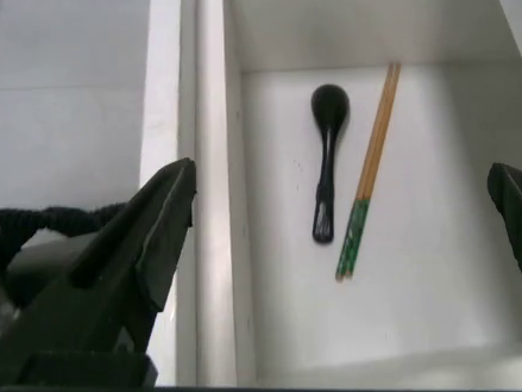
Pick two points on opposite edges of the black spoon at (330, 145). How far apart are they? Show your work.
Real size ≈ 15.3 cm
Edges: (330, 85), (330, 241)
Apparent size = 241 - 85 = 156 px
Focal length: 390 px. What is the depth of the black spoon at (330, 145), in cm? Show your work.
Distance = focal length × real size / apparent size = 390 × 15.3 / 156 = 38.2 cm
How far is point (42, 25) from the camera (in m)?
0.890
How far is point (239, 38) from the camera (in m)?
0.351
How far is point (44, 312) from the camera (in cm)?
6.8
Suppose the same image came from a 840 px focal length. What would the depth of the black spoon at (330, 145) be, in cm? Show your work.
Distance = focal length × real size / apparent size = 840 × 15.3 / 156 = 82.4 cm
